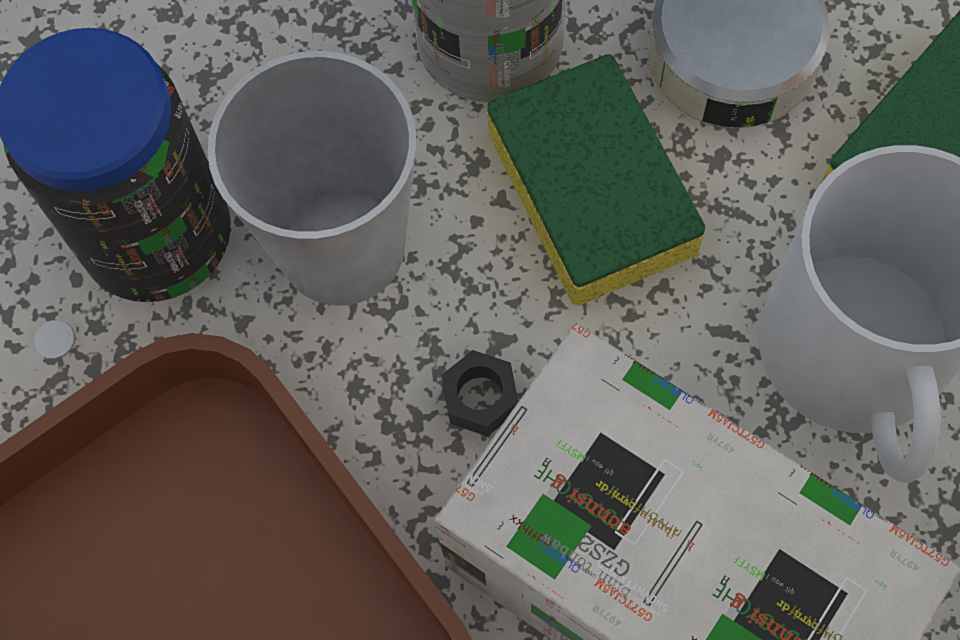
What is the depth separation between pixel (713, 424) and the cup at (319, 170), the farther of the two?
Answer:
approximately 12.1 centimeters
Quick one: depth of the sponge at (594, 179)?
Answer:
approximately 69.2 centimeters
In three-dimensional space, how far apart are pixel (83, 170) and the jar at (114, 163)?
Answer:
approximately 1.2 centimeters
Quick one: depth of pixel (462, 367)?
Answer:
approximately 67.7 centimeters
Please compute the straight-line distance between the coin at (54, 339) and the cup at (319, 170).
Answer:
approximately 14.8 centimeters
